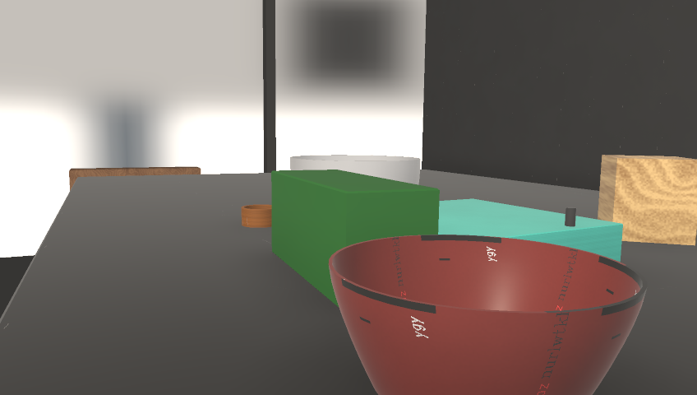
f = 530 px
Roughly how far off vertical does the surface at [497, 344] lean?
16 degrees
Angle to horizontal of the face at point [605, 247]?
90 degrees
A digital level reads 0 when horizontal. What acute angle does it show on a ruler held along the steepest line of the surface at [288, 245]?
90 degrees
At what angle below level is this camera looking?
7 degrees
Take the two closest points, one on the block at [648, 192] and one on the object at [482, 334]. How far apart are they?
22.9 centimetres
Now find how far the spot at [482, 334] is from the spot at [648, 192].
32.2 centimetres
